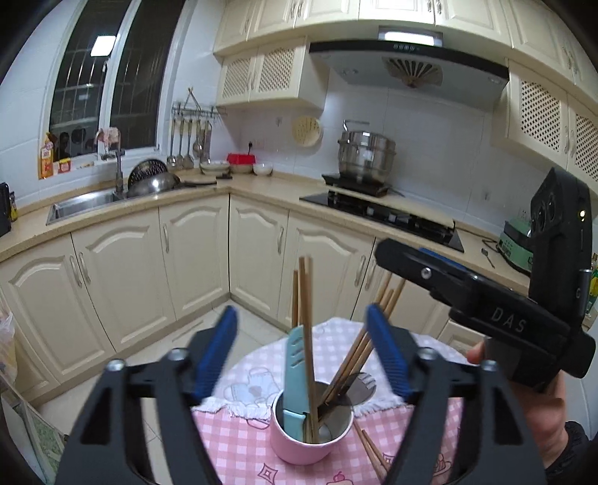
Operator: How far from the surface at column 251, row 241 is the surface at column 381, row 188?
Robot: 71 cm.
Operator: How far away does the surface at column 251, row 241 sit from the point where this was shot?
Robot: 122 cm.
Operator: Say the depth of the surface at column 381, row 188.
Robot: 98 cm.
